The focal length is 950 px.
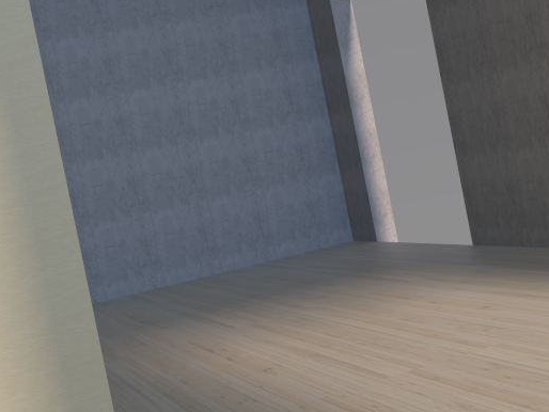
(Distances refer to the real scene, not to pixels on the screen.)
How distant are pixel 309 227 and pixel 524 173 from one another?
267 centimetres

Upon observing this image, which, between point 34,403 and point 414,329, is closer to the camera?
point 34,403

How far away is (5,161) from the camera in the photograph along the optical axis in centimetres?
223

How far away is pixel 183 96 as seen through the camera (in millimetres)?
7837

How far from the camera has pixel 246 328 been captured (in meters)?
5.14

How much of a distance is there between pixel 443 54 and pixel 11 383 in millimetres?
4810

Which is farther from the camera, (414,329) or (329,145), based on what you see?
(329,145)

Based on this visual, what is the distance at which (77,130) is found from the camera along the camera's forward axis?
752 cm

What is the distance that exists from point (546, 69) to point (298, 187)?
10.1 ft

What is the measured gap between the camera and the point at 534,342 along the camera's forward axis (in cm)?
365

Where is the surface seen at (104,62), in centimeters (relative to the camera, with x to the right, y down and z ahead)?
(-138, -116, 760)

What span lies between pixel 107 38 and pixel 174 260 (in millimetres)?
1889

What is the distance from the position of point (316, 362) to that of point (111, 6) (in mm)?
4530

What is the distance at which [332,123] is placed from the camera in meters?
8.27

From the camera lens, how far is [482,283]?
509 centimetres

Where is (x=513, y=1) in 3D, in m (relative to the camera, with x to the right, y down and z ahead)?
(1.42, -1.22, 5.66)

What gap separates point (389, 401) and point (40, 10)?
5.25 metres

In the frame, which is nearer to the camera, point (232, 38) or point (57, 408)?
point (57, 408)

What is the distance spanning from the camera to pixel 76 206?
750 cm

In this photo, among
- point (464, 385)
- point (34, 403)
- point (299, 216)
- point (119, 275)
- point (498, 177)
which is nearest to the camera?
point (34, 403)

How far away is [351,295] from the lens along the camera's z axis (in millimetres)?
5532

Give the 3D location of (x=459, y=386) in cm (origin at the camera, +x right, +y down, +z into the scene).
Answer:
(63, 62, 325)

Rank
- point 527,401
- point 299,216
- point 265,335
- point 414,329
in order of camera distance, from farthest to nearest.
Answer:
point 299,216, point 265,335, point 414,329, point 527,401
